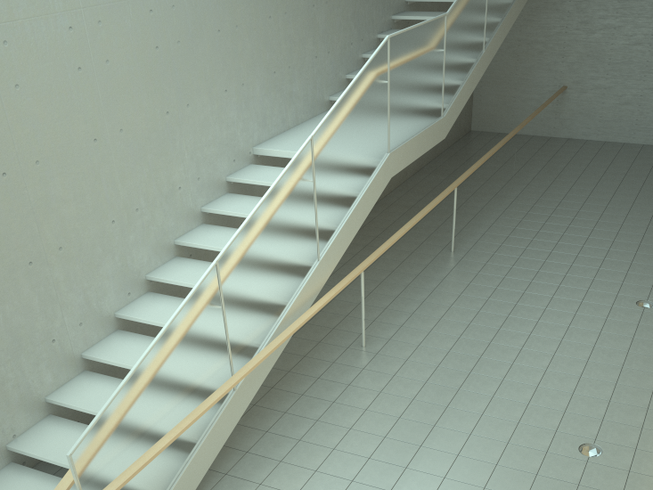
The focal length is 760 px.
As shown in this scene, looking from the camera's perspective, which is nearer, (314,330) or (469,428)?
(469,428)

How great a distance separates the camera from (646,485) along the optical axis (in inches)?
214

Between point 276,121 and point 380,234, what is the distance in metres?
2.36

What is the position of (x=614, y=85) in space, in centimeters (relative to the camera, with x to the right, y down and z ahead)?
(491, -261, 1401)

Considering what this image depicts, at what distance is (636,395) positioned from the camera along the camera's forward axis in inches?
260

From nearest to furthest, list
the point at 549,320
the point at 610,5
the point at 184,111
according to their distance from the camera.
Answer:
1. the point at 184,111
2. the point at 549,320
3. the point at 610,5

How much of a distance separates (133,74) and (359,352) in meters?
3.13

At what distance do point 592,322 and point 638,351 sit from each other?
27.9 inches

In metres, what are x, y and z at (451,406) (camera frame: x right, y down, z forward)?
(1.11, 1.40, 6.57)

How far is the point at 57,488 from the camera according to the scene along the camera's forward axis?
436 centimetres

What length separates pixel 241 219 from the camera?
336 inches

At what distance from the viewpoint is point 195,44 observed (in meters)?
7.58

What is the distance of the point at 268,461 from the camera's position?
594 centimetres

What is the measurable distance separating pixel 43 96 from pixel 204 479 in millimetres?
3026

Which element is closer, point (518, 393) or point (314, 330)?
point (518, 393)

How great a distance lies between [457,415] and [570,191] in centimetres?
641

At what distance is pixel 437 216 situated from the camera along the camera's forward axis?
11.1m

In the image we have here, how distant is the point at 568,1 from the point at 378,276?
719 cm

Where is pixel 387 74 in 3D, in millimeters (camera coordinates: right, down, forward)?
(563, -1492, 7632)

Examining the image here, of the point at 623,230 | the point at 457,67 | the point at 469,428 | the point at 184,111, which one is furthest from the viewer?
the point at 623,230

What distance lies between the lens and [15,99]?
5789 millimetres

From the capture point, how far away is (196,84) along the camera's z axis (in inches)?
300

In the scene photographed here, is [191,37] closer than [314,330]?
Yes
